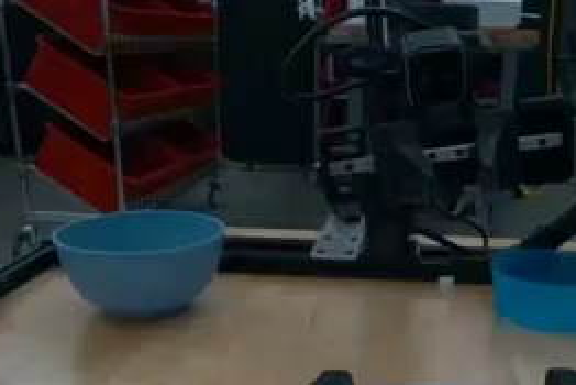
Q1. Measure the width of the blue bowl near (139, 258) from the image.
a. 0.088 m b. 0.041 m c. 0.060 m d. 0.128 m
A1. d.

Q2. For this image, determine the depth of the blue bowl near (139, 258).
a. 0.988 m b. 0.594 m
A2. b.

